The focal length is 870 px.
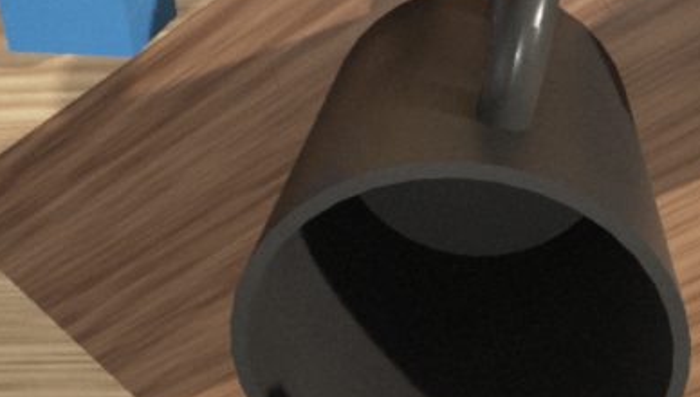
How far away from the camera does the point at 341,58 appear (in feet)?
0.776

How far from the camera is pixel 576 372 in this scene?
0.643 feet

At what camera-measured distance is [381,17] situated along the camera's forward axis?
0.228 m

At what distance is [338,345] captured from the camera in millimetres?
205

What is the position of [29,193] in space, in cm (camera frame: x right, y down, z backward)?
(-9.7, -0.2, -27.7)

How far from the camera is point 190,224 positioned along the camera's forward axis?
0.896 feet

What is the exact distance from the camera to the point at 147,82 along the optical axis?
250mm

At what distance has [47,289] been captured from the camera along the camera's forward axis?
29.6cm

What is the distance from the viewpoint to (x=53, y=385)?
0.319 metres

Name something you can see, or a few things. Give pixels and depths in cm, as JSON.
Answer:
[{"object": "mug", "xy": [469, 282], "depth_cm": 24.5}]
